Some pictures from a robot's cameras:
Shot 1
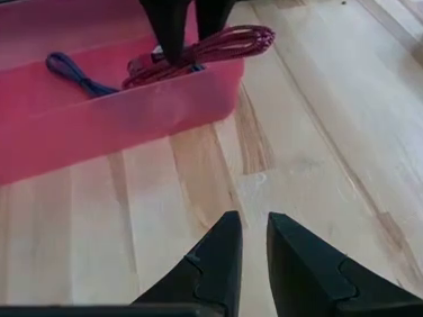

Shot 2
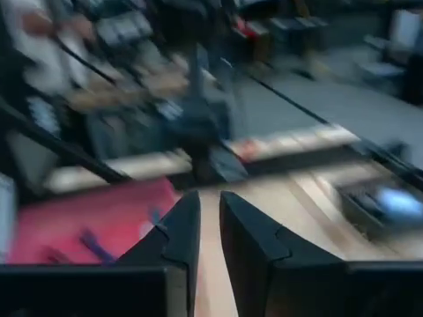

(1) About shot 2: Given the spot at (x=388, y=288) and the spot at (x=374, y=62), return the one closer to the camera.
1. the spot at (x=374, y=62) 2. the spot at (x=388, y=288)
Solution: 2.
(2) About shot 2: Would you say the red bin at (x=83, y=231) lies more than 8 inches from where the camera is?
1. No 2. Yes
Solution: 2.
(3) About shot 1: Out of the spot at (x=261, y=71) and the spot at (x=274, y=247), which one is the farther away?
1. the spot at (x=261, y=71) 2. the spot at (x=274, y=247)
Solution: 1.
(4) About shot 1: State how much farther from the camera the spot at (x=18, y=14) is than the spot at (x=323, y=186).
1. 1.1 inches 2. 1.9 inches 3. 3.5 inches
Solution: 3.
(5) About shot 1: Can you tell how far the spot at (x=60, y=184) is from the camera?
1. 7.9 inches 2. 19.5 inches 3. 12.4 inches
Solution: 3.
